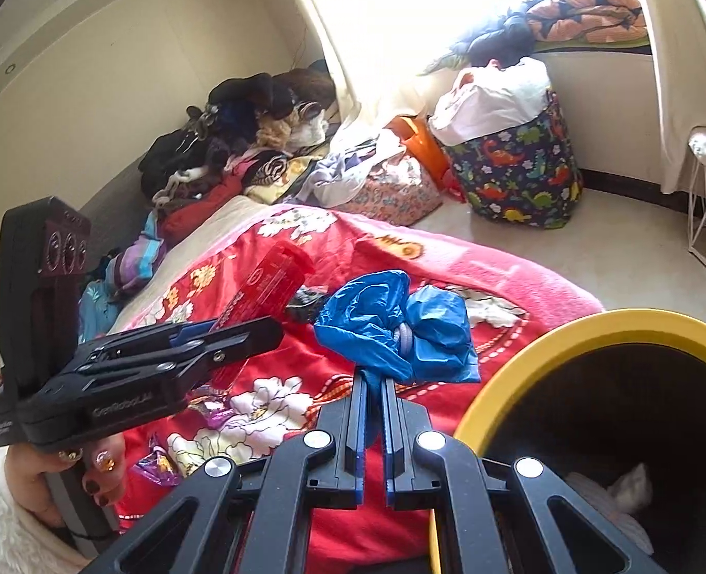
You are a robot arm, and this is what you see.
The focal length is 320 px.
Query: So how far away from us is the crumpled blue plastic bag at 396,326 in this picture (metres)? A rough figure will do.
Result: 0.13 metres
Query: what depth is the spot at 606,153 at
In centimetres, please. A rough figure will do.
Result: 91 centimetres
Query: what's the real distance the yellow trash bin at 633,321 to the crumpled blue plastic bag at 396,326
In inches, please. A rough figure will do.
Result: 8 inches
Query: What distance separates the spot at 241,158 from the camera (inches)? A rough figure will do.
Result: 63 inches
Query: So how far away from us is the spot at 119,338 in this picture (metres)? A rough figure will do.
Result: 0.16 metres
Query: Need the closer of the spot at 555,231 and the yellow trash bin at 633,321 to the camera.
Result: the yellow trash bin at 633,321
